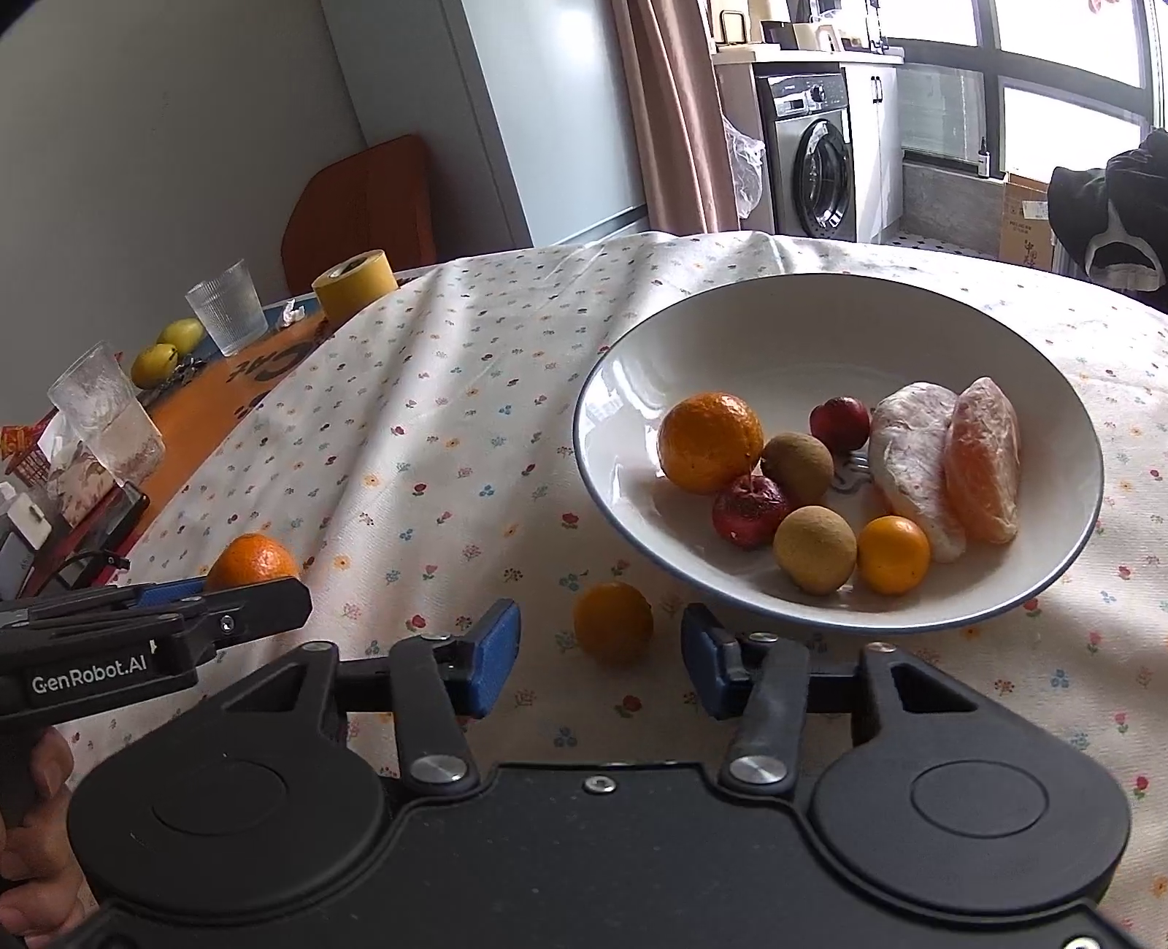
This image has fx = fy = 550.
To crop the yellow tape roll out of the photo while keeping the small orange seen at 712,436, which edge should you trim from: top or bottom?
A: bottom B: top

B

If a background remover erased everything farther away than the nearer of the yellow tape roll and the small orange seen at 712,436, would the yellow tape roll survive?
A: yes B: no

B

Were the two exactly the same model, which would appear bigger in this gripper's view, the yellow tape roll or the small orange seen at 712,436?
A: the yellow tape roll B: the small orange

B

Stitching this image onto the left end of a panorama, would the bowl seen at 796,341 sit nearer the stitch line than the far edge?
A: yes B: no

A

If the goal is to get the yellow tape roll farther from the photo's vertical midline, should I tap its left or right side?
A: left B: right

B

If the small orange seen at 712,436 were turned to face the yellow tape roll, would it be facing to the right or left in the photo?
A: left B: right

A

